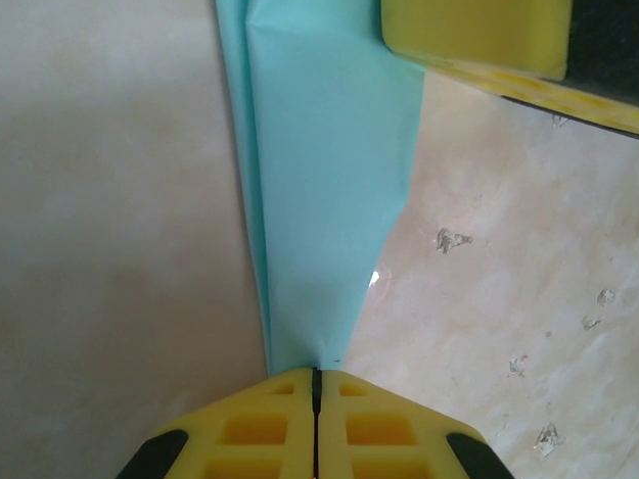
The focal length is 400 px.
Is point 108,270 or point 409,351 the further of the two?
point 409,351

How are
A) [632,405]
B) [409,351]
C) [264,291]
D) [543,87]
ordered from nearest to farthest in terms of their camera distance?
1. [543,87]
2. [264,291]
3. [409,351]
4. [632,405]

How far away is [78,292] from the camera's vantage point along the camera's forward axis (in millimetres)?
70

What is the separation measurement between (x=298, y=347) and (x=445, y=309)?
44 millimetres

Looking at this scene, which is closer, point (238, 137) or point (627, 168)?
point (238, 137)

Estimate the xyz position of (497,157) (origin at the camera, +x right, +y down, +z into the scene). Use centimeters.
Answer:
(4.8, -2.2, 10.9)

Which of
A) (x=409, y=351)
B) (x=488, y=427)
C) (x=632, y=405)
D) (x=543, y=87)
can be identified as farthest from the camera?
(x=632, y=405)

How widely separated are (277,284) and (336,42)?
0.168 ft

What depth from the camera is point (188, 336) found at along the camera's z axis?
0.080m

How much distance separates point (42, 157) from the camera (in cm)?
6.4

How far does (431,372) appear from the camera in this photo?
113mm

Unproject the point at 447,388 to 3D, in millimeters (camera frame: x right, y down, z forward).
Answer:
(37, 43, 117)

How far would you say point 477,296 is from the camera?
0.379ft

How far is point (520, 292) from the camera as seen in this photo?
12.4cm

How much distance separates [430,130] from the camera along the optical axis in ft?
0.320

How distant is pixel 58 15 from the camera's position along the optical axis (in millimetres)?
62

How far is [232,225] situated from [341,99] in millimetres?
35

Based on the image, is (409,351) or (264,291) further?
(409,351)

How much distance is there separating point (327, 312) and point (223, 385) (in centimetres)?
2.8

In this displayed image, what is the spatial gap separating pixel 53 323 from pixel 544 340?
13.9 cm

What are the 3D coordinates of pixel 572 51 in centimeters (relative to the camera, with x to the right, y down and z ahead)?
(3.4, -2.5, 5.4)

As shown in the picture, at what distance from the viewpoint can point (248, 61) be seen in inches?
2.97

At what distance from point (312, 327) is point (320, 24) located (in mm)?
64
